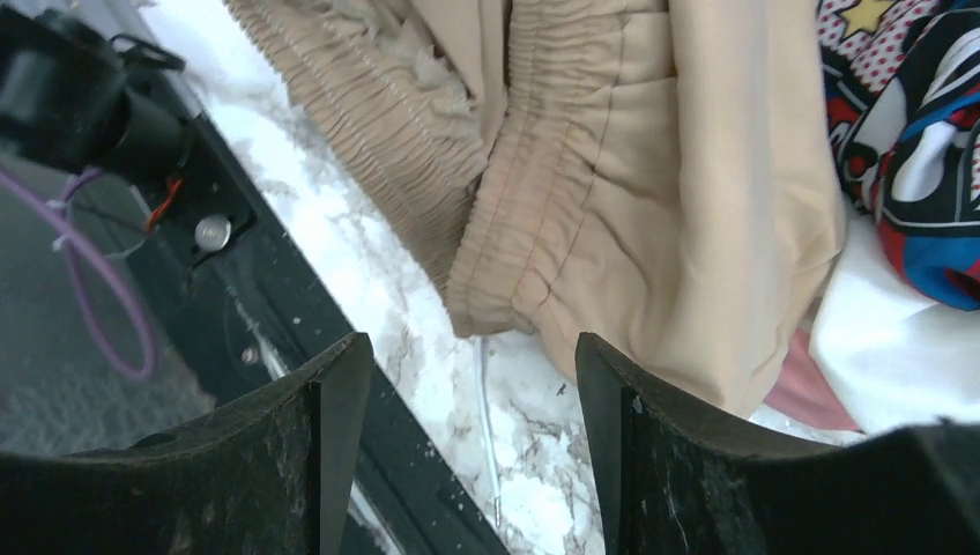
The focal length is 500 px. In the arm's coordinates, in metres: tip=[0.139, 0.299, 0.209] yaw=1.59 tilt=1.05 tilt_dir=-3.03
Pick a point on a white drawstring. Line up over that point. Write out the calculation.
White drawstring: pixel (489, 445)
Spot straight below the gripper: (534, 357)
Error right in the image ≈ -0.032 m
Error up in the image ≈ -0.059 m
Image right, in the arm's axes = (cos(yaw), sin(yaw)) = (cos(1.59), sin(1.59)) = (-0.019, 1.000)
Image up, in the arm's axes = (-sin(yaw), cos(yaw)) = (-1.000, -0.019)
Move = error right · image right + error up · image up = -0.032 · (-0.019, 1.000) + (-0.059) · (-1.000, -0.019) = (0.060, -0.031) m
Target = tip + move = (0.139, 0.299) + (0.060, -0.031) = (0.199, 0.268) m
Length of the move = √(0.060² + (-0.031)²) = 0.068 m
Lined up already (within 0.02 m)? 0.068 ≥ 0.02, so no
